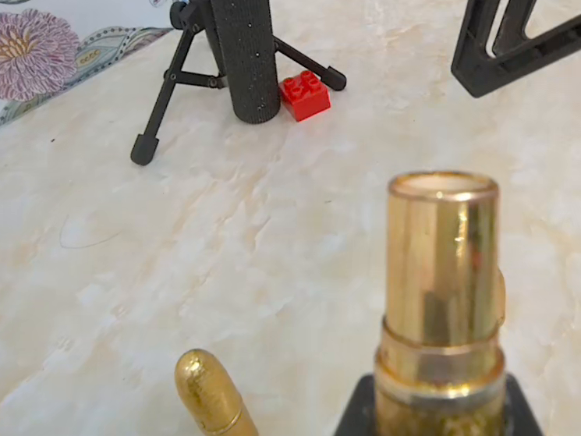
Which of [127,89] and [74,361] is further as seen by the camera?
[127,89]

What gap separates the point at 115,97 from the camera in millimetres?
535

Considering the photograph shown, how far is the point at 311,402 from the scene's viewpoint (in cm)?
29.9

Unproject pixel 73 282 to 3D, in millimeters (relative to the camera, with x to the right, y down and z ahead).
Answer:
(-128, 32, 396)

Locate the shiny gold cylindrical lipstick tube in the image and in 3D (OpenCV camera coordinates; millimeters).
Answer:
[441, 384], at (21, 21, 75)

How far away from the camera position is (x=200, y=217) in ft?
1.337

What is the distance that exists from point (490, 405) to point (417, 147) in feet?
1.110

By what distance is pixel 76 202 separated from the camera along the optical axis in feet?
1.471

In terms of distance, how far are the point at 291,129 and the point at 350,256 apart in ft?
0.463

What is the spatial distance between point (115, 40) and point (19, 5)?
0.311 feet

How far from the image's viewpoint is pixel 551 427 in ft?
0.830

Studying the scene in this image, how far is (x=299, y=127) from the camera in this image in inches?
17.67

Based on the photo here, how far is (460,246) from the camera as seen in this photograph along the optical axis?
0.235 feet

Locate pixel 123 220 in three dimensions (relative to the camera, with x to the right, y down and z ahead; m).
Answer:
(-0.110, -0.004, 0.425)

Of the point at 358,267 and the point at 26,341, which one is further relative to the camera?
the point at 26,341

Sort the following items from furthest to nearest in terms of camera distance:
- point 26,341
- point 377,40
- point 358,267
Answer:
1. point 377,40
2. point 26,341
3. point 358,267

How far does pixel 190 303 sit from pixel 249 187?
9.0cm

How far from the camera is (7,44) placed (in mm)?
551
